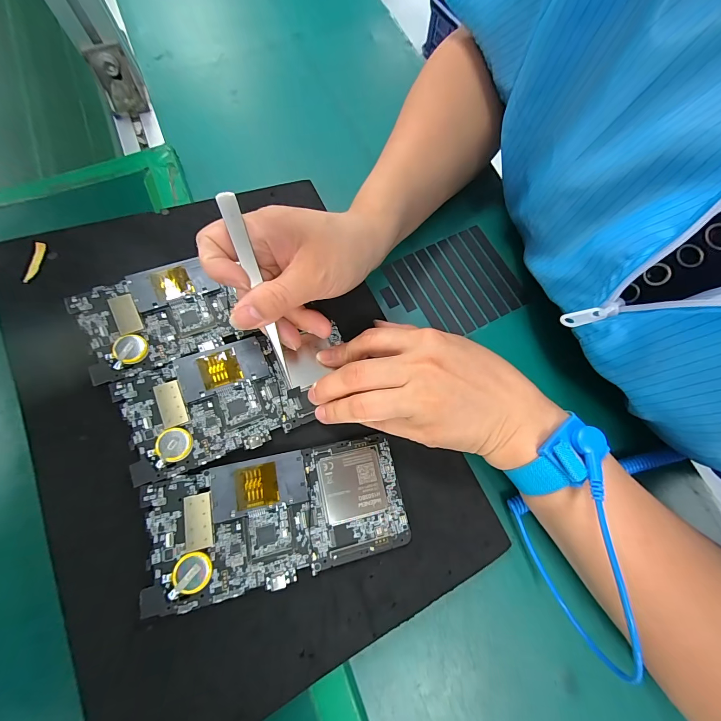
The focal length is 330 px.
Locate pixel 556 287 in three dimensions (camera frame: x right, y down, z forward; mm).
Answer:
(134, -50, 227)

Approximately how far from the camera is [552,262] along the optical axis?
22.9 centimetres

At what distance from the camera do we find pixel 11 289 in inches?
8.79

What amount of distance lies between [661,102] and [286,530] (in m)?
0.298

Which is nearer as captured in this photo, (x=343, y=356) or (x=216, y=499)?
(x=216, y=499)

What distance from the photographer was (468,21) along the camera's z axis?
0.247 m

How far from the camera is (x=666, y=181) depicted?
153 mm

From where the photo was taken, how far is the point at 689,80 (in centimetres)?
14.5

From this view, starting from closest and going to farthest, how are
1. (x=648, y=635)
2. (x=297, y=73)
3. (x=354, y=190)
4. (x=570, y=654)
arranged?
1. (x=648, y=635)
2. (x=570, y=654)
3. (x=297, y=73)
4. (x=354, y=190)

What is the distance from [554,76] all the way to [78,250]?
0.345 metres

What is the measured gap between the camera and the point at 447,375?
0.642 feet

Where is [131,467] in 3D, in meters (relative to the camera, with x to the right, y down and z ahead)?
(-0.138, 0.065, 0.200)

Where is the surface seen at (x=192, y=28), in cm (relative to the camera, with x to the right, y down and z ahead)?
(-19.0, -37.6, 37.5)

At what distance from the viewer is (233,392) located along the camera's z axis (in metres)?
0.229

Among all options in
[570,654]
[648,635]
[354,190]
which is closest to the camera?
[648,635]

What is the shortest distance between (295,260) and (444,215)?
18.7 centimetres

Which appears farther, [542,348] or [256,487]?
[542,348]

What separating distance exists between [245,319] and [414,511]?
6.66 inches

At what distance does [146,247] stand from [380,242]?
7.16 inches

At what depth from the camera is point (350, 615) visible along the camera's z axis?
0.201 meters

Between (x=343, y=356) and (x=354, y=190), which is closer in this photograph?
(x=343, y=356)

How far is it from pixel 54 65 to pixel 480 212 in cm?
44.9

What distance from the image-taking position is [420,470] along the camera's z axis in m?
0.237
